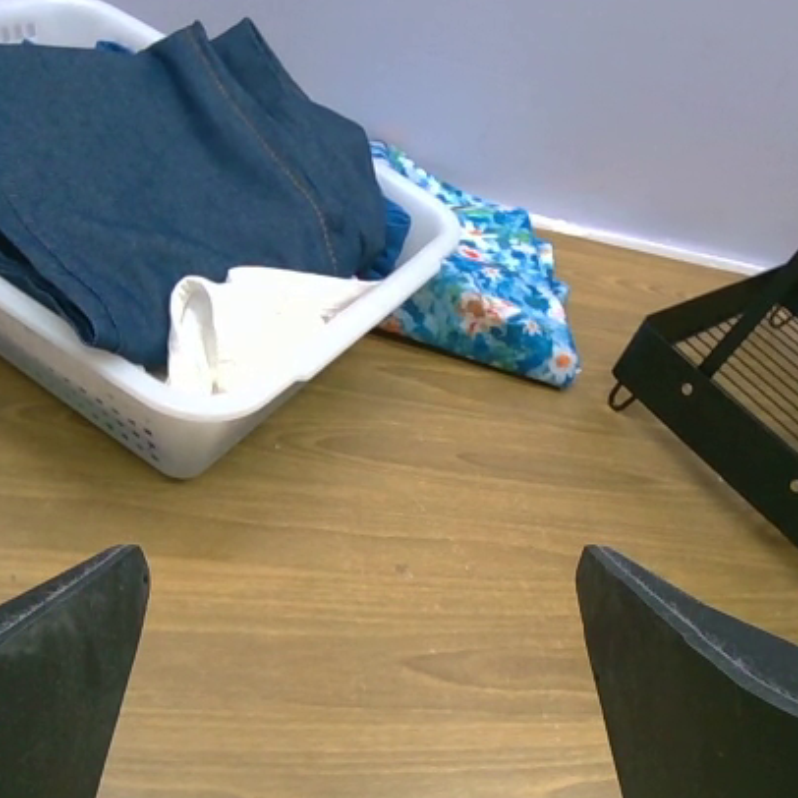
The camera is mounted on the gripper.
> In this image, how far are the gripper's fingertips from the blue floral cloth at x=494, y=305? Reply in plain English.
The gap is 42.3 cm.
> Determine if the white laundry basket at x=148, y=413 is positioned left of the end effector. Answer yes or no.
Yes.
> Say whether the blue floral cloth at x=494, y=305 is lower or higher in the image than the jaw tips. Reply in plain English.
In the image, the blue floral cloth at x=494, y=305 appears higher than the jaw tips.
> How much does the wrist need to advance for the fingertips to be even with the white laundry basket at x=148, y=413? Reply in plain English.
15.0 cm along the approach axis.
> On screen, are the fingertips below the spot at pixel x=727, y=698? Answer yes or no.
No.
